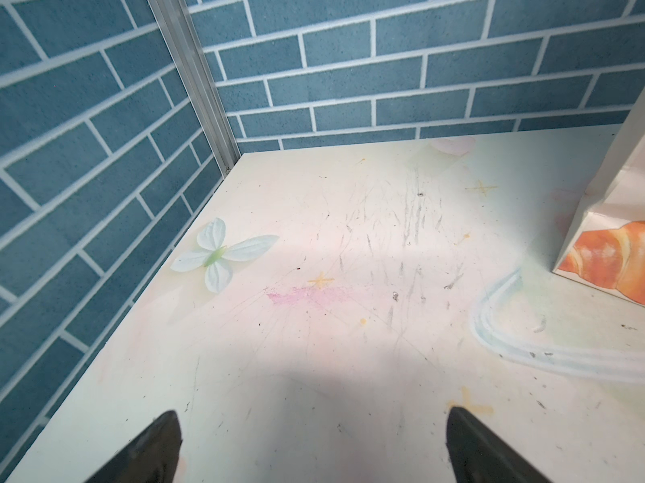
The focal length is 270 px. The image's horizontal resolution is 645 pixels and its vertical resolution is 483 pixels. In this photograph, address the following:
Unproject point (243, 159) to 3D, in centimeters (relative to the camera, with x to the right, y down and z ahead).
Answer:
(-12.8, -12.0, 43.9)

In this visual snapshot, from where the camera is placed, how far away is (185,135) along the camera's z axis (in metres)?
0.411

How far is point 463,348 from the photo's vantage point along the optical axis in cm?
18.1

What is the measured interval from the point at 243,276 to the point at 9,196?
19.7 cm

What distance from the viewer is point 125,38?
0.323 m

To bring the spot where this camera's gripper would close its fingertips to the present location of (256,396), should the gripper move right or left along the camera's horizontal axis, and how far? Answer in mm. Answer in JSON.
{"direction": "left", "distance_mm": 41}

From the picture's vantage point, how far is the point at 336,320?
21.0cm

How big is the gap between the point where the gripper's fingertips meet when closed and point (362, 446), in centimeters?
8.4

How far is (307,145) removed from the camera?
47.1cm

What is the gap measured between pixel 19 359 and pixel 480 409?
14.15 inches

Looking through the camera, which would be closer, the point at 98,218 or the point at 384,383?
the point at 384,383

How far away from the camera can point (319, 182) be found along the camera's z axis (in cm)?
36.0

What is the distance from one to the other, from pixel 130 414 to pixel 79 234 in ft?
0.607

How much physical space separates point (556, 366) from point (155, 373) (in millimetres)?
278

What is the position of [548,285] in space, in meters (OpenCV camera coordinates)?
(0.167, 0.031, 0.205)

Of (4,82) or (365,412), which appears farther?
(4,82)

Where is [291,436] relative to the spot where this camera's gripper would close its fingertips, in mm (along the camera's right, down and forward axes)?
(-15, 54, 67)

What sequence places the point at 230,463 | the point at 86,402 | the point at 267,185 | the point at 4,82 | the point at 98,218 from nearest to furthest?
the point at 230,463, the point at 86,402, the point at 4,82, the point at 98,218, the point at 267,185

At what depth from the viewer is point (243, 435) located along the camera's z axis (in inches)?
6.34

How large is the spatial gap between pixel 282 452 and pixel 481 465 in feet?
0.401

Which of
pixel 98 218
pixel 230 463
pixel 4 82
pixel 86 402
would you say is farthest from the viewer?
pixel 98 218

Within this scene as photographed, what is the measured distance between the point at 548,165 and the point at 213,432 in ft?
1.283

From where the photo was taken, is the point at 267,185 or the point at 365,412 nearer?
the point at 365,412

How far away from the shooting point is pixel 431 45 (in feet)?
1.165

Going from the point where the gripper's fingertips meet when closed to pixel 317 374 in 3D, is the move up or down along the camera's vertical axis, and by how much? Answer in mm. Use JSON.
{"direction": "down", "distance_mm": 29}

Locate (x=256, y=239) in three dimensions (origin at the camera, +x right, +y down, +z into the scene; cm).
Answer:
(-7.4, 0.0, 29.7)

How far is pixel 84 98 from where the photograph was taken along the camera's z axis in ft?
0.906
